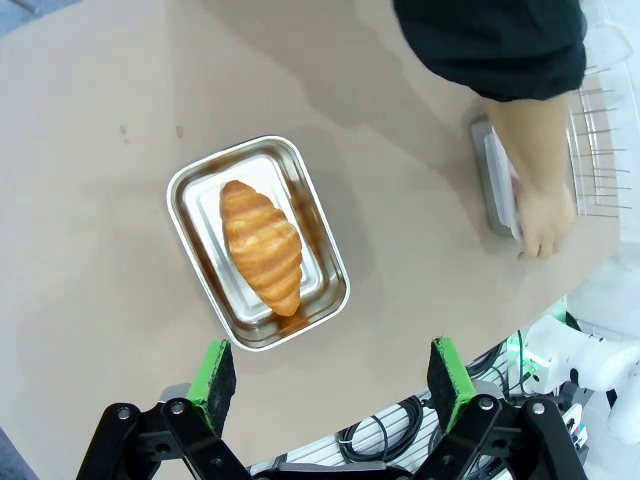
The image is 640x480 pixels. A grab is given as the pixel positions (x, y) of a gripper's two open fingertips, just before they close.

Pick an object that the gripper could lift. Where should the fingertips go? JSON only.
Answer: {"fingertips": [[220, 255], [304, 263]]}

